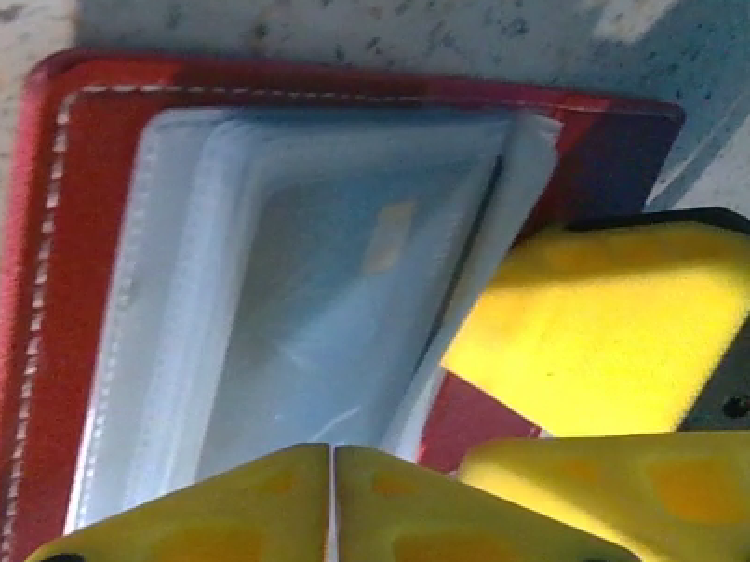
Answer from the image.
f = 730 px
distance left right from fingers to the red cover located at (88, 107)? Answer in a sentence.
Laterally, the red cover located at (88, 107) lies away from the gripper tips by 25 millimetres left.
